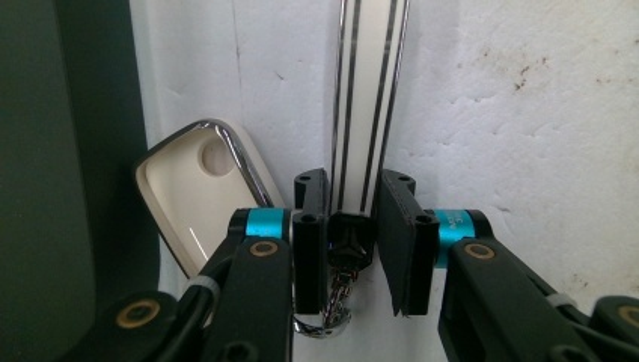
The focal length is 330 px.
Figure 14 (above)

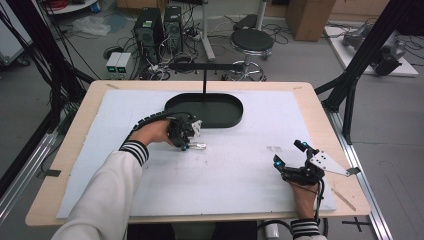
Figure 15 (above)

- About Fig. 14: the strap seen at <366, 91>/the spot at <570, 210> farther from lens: spot at <570, 210>
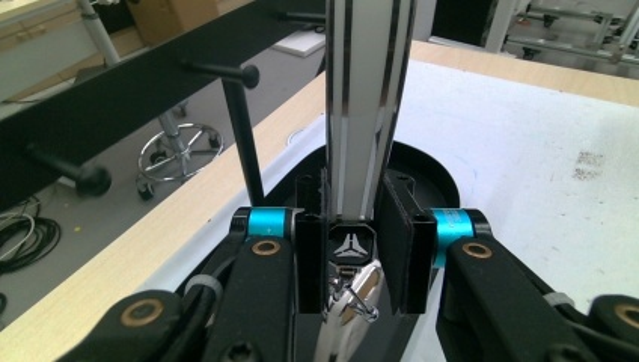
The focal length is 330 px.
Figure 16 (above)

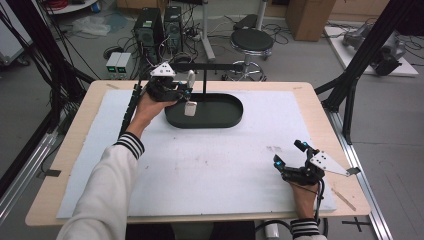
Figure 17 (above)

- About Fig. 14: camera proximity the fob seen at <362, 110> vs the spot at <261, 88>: fob seen at <362, 110>
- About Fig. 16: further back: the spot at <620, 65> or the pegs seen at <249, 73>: spot at <620, 65>
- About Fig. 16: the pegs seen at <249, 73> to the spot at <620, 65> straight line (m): 2.333
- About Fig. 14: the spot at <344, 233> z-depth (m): 0.088
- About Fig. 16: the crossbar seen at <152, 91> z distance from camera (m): 0.133
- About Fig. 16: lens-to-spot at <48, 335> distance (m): 0.264
